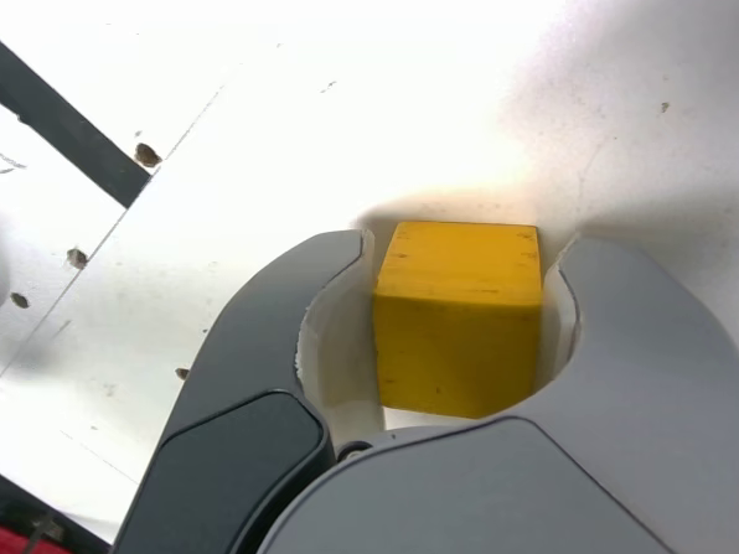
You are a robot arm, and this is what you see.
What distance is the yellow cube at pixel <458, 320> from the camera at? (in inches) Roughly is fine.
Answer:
4 inches from the camera.
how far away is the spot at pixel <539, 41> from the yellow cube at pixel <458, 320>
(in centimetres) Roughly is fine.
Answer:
roughly 7 centimetres
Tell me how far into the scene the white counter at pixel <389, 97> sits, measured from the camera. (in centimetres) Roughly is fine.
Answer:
Approximately 13 centimetres.
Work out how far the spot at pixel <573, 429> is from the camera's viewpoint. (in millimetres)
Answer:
It's roughly 60 millimetres from the lens.
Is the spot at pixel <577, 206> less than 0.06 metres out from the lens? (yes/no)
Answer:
no
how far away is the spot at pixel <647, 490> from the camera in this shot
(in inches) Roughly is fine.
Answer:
Its depth is about 2 inches.
